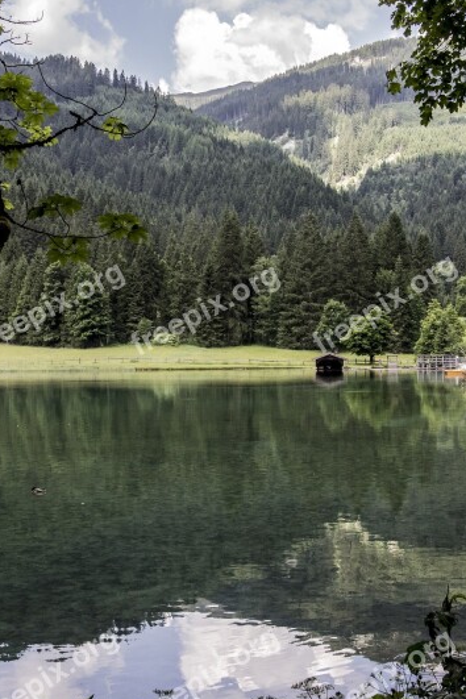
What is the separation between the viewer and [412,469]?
80.0 ft

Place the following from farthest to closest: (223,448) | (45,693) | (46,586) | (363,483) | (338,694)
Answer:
(223,448) → (363,483) → (46,586) → (45,693) → (338,694)

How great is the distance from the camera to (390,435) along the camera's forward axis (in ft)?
108

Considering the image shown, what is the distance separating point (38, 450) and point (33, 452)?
1.06 feet

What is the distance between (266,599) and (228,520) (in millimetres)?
5559

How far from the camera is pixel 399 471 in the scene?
78.7 ft

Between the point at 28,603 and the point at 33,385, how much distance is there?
2281 inches

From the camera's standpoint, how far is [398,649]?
33.0 ft

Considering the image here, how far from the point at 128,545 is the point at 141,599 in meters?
3.26

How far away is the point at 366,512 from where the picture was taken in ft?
60.3

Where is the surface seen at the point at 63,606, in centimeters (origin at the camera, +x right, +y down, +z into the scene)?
(-268, 408, 1184)

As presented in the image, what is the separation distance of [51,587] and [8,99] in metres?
9.27

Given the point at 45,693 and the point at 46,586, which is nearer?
the point at 45,693

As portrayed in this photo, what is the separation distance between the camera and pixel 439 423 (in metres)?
36.9

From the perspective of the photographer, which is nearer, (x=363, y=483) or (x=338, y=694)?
(x=338, y=694)

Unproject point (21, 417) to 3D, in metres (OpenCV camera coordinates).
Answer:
(-11.54, 3.74, 40.79)

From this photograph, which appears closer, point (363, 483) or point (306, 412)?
point (363, 483)

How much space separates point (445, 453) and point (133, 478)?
1183 centimetres

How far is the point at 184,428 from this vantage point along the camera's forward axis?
117 ft

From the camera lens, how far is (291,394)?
55.8 meters

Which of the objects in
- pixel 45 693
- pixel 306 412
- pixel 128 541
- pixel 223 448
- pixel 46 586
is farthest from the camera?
pixel 306 412

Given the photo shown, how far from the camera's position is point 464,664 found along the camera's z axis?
483 cm

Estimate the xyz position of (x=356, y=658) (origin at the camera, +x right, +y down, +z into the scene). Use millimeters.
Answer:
(1618, 4068, 9775)
